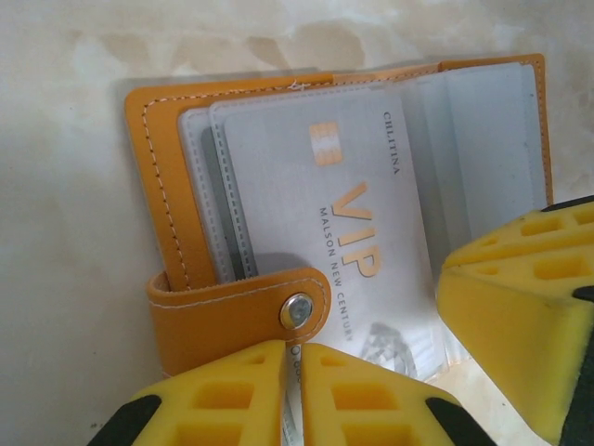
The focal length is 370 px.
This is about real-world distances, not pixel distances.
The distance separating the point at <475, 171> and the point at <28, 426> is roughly 5.7 inches.
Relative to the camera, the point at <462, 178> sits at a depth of 4.9 inches.
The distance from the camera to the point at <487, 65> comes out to 5.0 inches.
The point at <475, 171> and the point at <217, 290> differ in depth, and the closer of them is the point at <217, 290>.
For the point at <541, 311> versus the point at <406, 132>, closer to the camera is the point at <541, 311>.
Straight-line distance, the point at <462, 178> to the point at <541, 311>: 2.5 inches.
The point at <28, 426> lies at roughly 3.0 inches from the camera.
